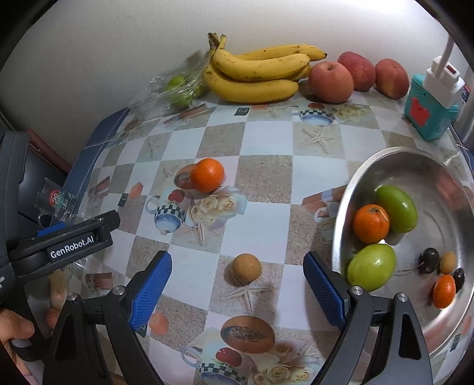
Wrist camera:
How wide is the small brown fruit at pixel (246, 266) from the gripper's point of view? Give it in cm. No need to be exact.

3cm

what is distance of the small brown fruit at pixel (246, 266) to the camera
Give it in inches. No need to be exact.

6in

